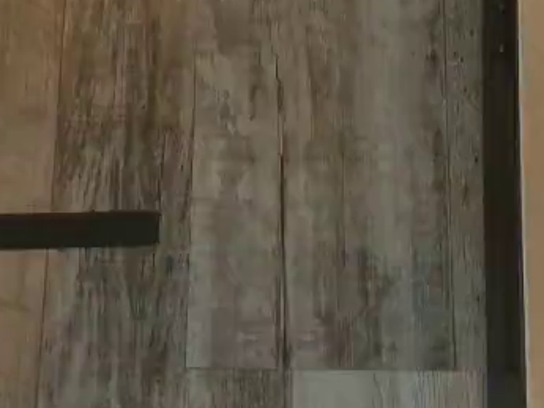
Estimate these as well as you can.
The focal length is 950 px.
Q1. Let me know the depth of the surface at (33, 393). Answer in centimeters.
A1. 46.3 centimeters

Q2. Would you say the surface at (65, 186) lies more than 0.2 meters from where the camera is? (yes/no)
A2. yes

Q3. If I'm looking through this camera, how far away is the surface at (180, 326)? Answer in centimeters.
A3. 47.1 centimeters

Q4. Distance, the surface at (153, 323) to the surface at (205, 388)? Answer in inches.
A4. 1.6 inches

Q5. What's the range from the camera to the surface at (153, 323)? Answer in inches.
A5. 18.5 inches

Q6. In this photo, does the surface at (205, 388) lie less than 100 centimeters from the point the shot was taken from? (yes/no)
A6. yes

